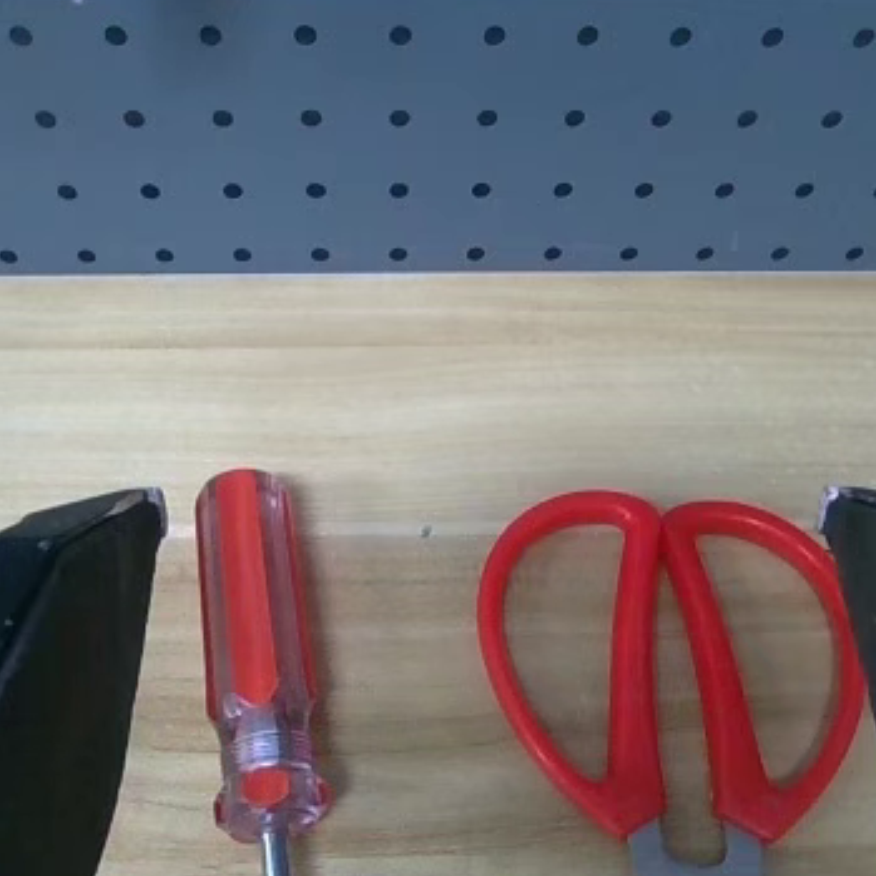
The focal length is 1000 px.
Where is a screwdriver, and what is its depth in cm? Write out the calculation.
Pixel: (274, 794)
Endpoints: (206, 700), (314, 692)
Size in the image = √((314 − 206)² + (700 − 692)²) = 108 px
True size ≈ 2.3 cm
Distance = focal length × true size / size in the image = 1000 × 2.3 / 108 = 21.3 cm
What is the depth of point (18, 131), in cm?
27.7
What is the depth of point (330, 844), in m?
0.205
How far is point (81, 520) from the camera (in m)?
0.085
